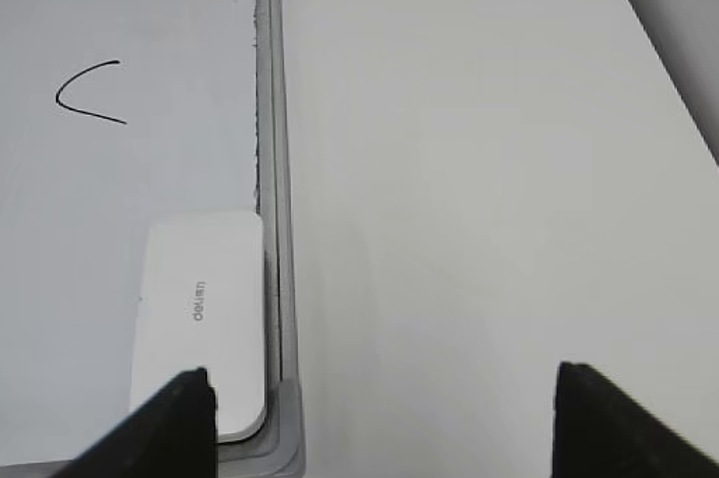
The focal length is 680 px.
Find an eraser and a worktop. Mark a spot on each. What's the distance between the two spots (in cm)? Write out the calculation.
Eraser: at (203, 320), depth ~ 33.0 cm
Worktop: at (497, 211), depth ~ 43.2 cm
Difference in the image plane ~ 16.9 cm
Depth difference = 43.2 - 33.0 = 10.2 cm
Total distance = sqrt(difference in the image plane**2 + depth difference**2) = sqrt(16.9**2 + 10.2**2) = 19.7 cm
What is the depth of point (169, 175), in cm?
43.0
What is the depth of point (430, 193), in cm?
43.9
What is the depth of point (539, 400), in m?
0.36
